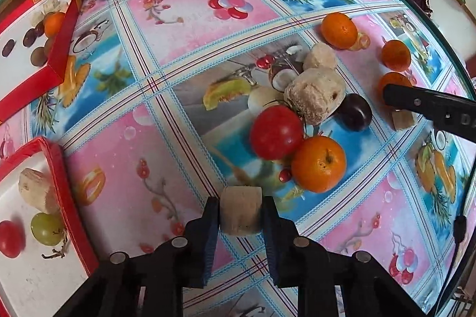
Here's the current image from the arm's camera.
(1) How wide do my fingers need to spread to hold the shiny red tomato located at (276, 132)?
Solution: Close to 3.3 cm.
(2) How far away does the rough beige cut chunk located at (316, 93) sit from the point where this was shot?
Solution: 11.6 cm or so.
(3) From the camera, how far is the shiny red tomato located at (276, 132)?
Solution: About 11.6 cm from the camera.
